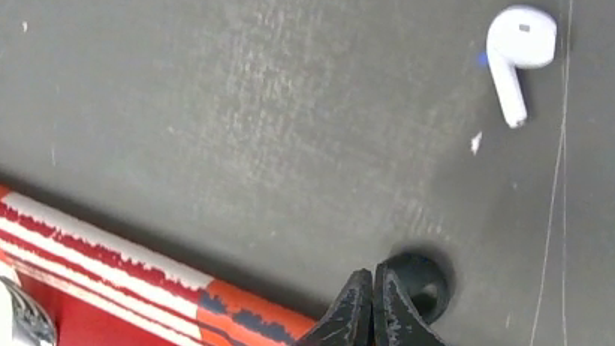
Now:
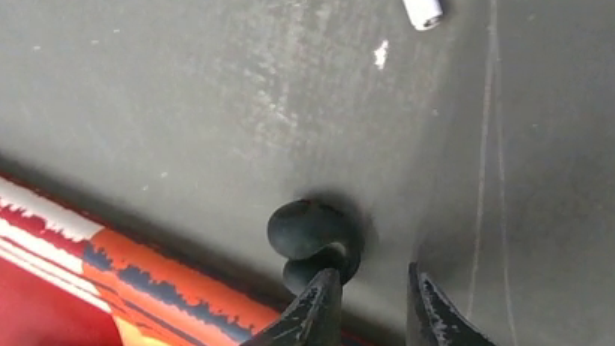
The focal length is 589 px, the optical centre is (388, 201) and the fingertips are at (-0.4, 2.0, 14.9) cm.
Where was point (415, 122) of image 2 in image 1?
[499, 192]
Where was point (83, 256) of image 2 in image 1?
[198, 302]
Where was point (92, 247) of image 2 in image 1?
[207, 295]
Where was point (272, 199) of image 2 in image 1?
[371, 253]
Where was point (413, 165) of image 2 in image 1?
[495, 225]
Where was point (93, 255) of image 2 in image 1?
[209, 301]
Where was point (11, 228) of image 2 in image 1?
[130, 279]
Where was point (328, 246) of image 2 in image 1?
[425, 287]
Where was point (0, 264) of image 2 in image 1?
[91, 314]
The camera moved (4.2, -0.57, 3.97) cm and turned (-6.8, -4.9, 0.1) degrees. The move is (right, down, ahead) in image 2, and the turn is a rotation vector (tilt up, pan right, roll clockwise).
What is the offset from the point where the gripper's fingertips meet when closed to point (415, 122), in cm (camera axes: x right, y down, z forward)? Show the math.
Match in image 1: (499, 192)
Lens distortion: small
With the camera's turn undone = (499, 192) rotated by (6.8, 4.9, -0.1) degrees = (553, 120)
Shift in x = 553 - 415 = 138 px
Pixels from centre = 553 - 388 = 165 px
Depth = (focal length * move right - pixels from centre * move ahead) / shift = (589 * 4.2 - 165 * 3.97) / 138 = (2473.8 - 655.05) / 138 = 1818.75 / 138 = 13.2 cm
Right of the camera = (x - centre x) * depth / focal length = (415 - 388) * 13.2 / 589 = 0.6 cm
Down from the camera = (y - centre y) * depth / focal length = (122 - 201) * 13.2 / 589 = -1.8 cm
Offset = (right, down, depth) - fingertips = (0.6, -1.8, 13.2) - (-0.4, 2.0, 14.9) = (1.0, -3.8, -1.7) cm
Would the fingertips close on that exact spot? no
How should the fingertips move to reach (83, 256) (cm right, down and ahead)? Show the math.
Match in image 1: (198, 302)
Lens distortion: small
With the camera's turn undone = (198, 302) rotated by (6.8, 4.9, -0.1) degrees = (254, 230)
Shift in x = 254 - 83 = 171 px
Pixels from centre = 254 - 388 = -134 px
Depth = (focal length * move right - pixels from centre * move ahead) / shift = (589 * 4.2 - (-134) * 3.97) / 171 = (2473.8 - (-531.98)) / 171 = 3005.78 / 171 = 17.6 cm
Right of the camera ~ -9.3 cm
Down from the camera ~ 1.7 cm
Offset = (right, down, depth) - fingertips = (-9.3, 1.7, 17.6) - (-0.4, 2.0, 14.9) = (-8.9, -0.3, 2.7) cm
Would the fingertips close on that exact spot? no
